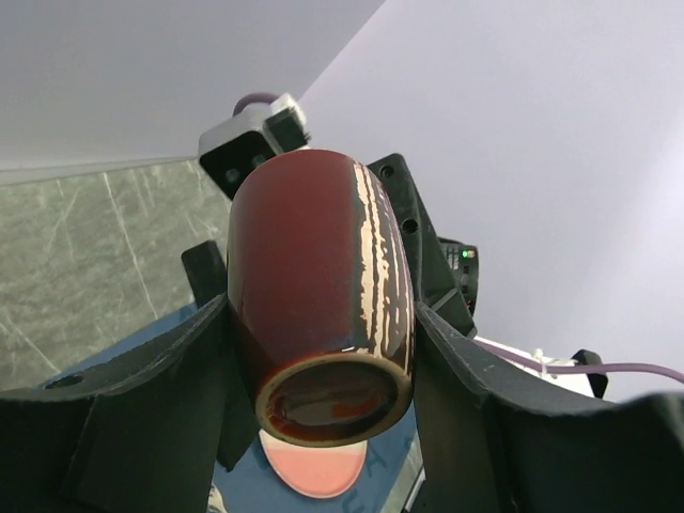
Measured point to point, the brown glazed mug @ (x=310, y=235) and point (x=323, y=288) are 1.7 cm apart.
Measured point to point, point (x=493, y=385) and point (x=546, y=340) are 77.8 cm apart.
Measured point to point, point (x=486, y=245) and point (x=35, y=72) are 68.8 cm apart.
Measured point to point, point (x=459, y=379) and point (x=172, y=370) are 6.0 cm apart.
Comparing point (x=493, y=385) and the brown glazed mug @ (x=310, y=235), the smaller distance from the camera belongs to point (x=493, y=385).
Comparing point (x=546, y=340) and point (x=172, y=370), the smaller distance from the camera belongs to point (x=172, y=370).
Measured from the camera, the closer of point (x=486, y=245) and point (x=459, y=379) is point (x=459, y=379).
